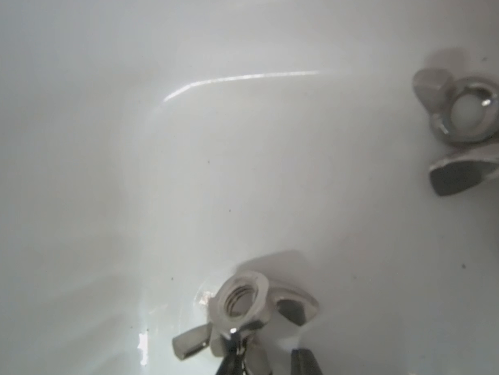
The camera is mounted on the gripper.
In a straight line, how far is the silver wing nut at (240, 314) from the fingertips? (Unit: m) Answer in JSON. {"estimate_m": 0.014}
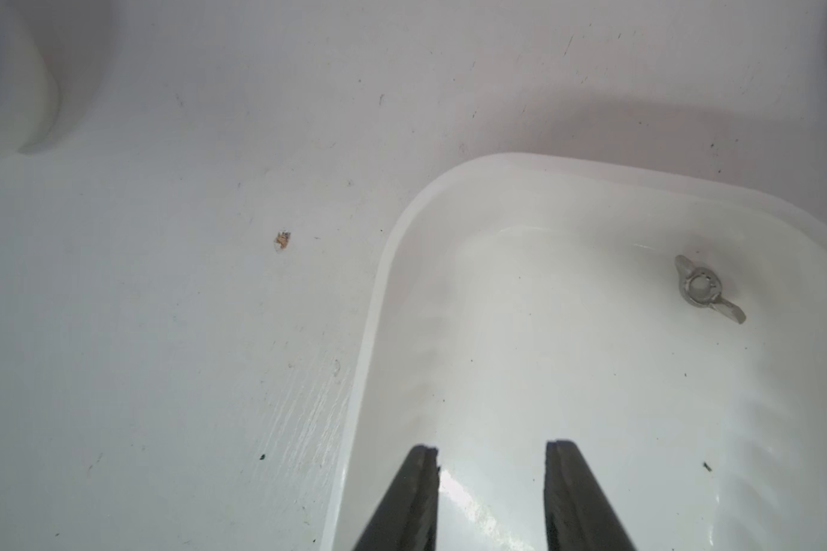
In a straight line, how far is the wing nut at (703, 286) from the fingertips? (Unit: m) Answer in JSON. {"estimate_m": 0.140}
